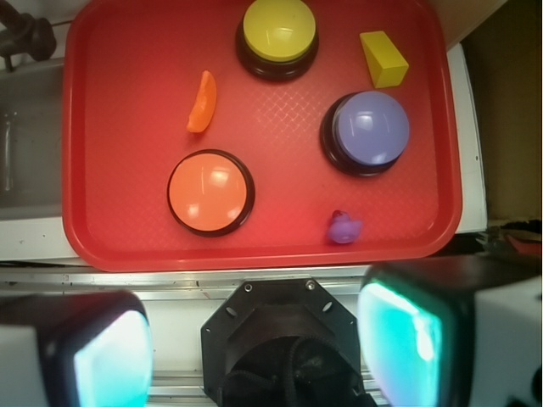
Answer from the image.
[request] Is the gap between the camera and the crescent smaller than 100 mm? Answer yes or no. Write 'n/a' for anything that's not in the picture.
[reply] no
[request] Depth of the spot at (380, 48) from the viewer? Tell me briefly.
[reply] The spot at (380, 48) is at a depth of 287 mm.
[request] Find the real distance, not the image one, between the spot at (147, 162) and the spot at (264, 254). Answer in a sentence.
[reply] As the crow flies, the spot at (147, 162) to the spot at (264, 254) is 155 mm.
[request] Depth reading at the orange button? Answer in a sentence. Write 'n/a' for anything that's not in the picture.
[reply] The camera sees the orange button at a depth of 262 mm.
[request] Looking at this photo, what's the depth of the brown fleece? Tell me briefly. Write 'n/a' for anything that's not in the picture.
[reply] n/a
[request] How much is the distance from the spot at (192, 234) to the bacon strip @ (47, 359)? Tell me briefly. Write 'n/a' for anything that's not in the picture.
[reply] n/a
